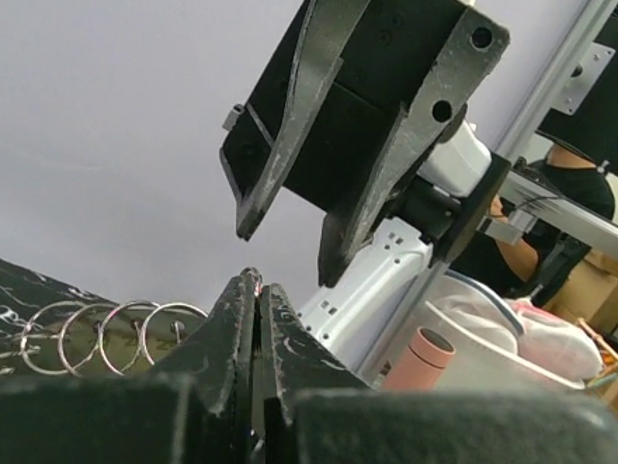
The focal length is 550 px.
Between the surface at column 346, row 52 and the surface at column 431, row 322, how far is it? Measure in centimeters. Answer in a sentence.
They're about 72.2 cm apart.
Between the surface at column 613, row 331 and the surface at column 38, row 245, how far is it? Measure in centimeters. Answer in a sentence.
They're about 498.6 cm apart.
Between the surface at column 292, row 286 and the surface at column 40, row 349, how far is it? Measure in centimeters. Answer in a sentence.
They're about 38.6 cm apart.
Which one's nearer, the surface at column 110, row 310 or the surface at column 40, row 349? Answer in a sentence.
Pretty sure it's the surface at column 40, row 349.
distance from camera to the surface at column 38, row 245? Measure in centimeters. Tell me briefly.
About 75.8 cm from the camera.
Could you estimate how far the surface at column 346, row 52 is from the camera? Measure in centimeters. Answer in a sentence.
I'd say 22.5 cm.
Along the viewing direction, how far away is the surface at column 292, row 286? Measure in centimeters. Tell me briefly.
Approximately 85.4 cm.
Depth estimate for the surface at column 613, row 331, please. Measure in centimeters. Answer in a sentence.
It's about 472.8 cm away.
